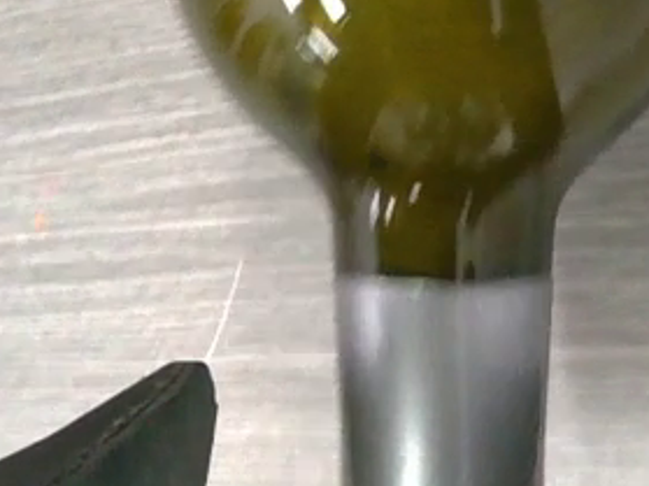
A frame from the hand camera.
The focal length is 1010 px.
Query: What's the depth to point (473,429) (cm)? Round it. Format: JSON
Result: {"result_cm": 12}
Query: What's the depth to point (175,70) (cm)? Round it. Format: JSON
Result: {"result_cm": 23}
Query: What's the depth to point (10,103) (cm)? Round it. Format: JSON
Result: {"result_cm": 25}
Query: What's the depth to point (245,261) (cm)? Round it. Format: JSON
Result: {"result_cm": 23}
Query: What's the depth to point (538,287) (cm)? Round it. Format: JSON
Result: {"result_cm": 12}
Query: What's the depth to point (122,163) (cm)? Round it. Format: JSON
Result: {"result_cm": 24}
